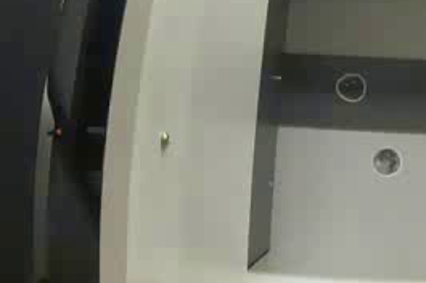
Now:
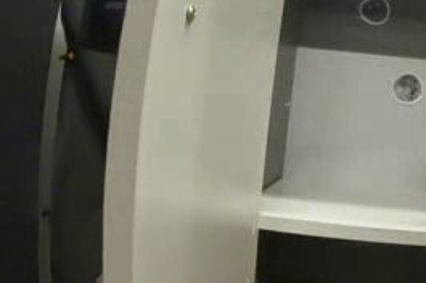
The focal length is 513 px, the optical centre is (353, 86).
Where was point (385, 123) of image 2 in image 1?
[366, 197]
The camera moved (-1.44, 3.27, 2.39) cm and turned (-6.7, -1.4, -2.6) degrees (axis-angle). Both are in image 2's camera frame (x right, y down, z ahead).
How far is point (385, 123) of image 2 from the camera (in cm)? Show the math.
Match in image 1: (366, 197)
Lens distortion: too large to triangulate
Estimated depth ≈ 72.6 cm
